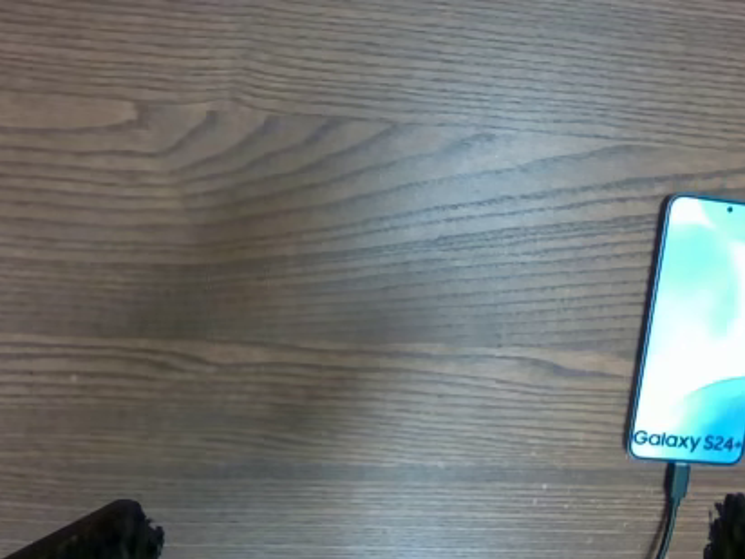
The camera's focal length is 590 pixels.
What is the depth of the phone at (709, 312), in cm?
34.7
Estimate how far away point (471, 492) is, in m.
0.352
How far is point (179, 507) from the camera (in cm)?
33.3
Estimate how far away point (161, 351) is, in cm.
31.9
